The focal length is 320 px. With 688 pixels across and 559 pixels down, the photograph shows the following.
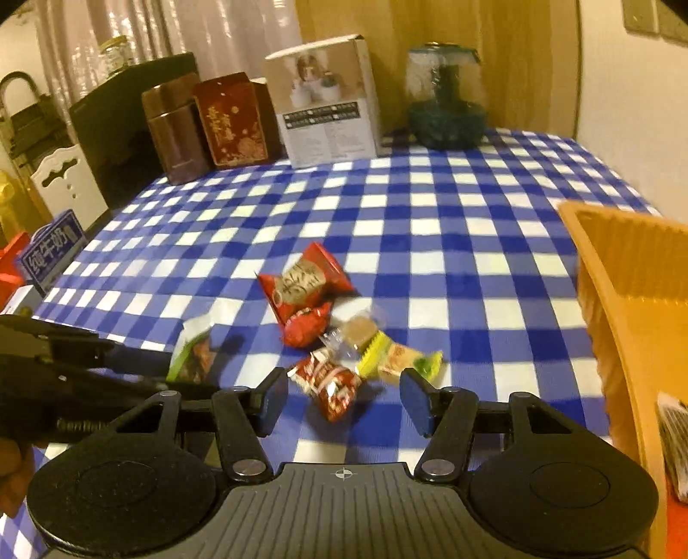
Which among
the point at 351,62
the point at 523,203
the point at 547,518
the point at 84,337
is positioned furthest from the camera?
the point at 351,62

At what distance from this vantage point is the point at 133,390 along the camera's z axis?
0.383ft

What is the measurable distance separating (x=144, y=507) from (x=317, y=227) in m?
0.30

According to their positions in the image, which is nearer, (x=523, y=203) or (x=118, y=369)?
(x=118, y=369)

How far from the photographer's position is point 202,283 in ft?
0.94

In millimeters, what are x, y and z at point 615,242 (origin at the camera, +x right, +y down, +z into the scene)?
(201, -40, 170)

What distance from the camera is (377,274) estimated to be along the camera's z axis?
0.835 ft

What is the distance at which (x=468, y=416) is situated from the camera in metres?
0.08

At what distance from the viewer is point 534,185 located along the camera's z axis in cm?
32.7

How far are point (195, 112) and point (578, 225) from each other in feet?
1.83

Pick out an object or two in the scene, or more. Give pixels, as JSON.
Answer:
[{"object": "orange basket", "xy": [624, 275]}, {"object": "dark packet", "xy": [675, 447]}]

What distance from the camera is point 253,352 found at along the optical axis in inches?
8.53

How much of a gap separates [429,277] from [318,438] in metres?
0.14

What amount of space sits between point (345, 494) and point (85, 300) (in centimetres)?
39.8

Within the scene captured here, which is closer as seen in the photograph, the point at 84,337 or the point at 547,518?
the point at 547,518

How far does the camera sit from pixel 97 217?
3.663 feet

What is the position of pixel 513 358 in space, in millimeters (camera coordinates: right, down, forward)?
(106, 38, 177)

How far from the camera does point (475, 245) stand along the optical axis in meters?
0.26
